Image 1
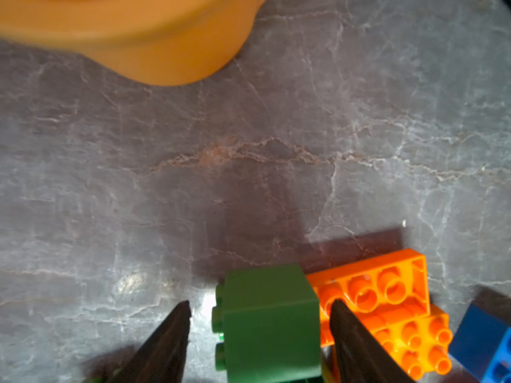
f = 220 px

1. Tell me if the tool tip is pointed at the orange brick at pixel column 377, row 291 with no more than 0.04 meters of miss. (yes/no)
No.
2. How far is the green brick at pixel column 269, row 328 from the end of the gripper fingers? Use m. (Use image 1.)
Estimated at 0.017 meters.
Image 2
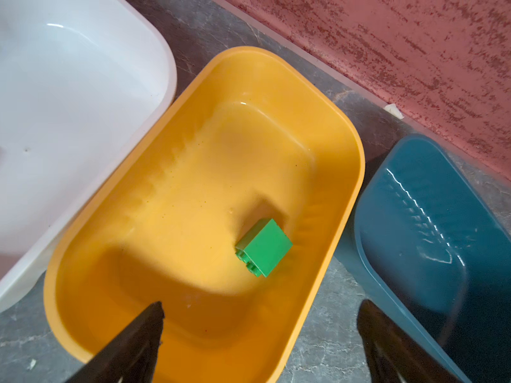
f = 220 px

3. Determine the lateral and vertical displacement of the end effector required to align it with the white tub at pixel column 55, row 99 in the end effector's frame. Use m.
Shift it 0.176 meters left and 0.069 meters up.
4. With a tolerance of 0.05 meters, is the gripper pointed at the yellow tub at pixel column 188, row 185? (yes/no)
No.
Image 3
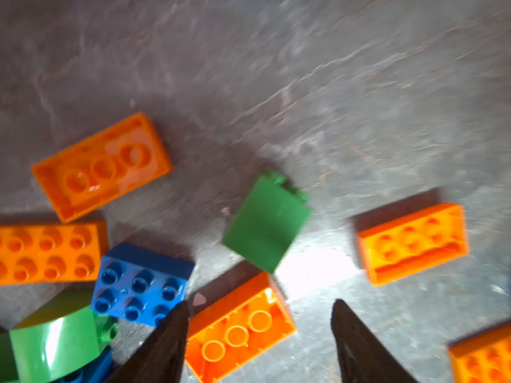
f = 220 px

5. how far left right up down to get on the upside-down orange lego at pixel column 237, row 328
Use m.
That's 0.013 meters left and 0.047 meters down.
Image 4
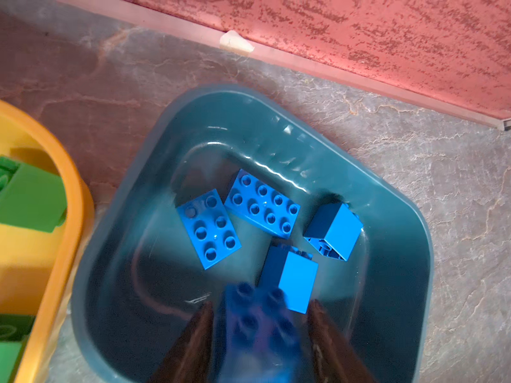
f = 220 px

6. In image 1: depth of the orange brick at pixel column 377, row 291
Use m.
Roughly 0.111 meters from the viewpoint.
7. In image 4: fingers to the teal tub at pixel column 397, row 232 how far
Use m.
The teal tub at pixel column 397, row 232 is 0.179 meters away.
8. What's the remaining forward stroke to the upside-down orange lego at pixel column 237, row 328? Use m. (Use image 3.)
Approx. 0.024 meters.
